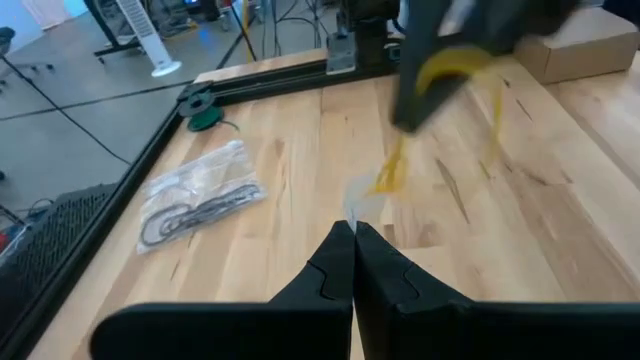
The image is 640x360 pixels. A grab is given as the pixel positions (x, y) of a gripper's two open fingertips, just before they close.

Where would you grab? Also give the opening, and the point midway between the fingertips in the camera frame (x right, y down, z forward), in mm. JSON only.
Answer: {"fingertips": [[382, 159], [408, 164]], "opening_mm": 33, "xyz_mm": [87, -25, 388]}

